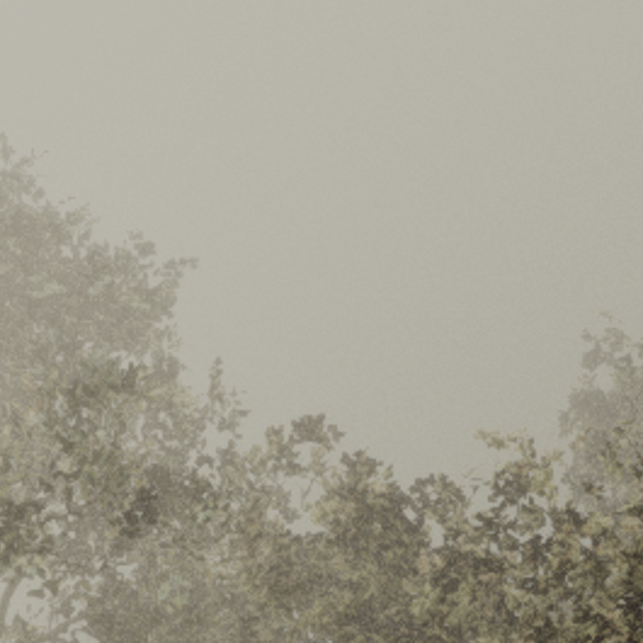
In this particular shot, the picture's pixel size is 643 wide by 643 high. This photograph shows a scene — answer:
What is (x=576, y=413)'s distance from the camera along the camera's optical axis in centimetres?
1877

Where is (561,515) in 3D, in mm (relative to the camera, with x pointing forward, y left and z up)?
(8242, -2309, -1986)

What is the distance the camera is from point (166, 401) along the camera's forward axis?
37.5ft

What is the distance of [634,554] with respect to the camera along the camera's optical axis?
23.0 feet

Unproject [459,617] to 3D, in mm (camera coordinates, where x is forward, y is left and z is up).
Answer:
(8678, -1425, -3259)

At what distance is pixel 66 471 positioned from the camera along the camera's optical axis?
7171 mm

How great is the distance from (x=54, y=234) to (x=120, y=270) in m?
1.63

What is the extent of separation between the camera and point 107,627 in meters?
9.03

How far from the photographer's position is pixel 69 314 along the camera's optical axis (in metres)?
11.4

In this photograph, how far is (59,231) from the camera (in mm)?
11031

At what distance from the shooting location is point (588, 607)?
26.2 feet

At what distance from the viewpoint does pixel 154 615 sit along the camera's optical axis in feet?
33.0

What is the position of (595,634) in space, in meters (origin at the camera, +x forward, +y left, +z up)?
(7.72, -2.49, -2.98)

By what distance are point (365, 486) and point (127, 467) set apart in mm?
3159
